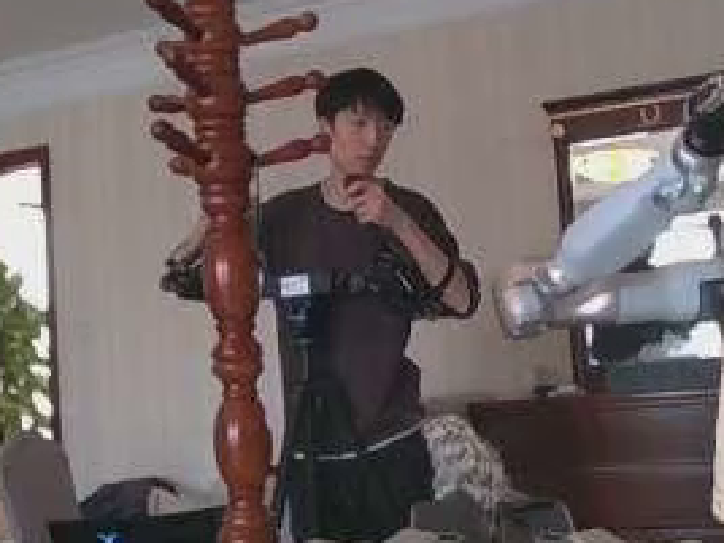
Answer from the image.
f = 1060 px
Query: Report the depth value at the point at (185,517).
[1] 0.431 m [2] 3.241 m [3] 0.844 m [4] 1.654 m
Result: [2] 3.241 m
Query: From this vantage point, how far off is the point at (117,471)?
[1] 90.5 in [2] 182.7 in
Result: [2] 182.7 in
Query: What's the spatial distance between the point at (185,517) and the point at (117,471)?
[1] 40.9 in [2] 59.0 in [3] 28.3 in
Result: [2] 59.0 in
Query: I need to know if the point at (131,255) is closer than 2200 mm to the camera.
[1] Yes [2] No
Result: [2] No
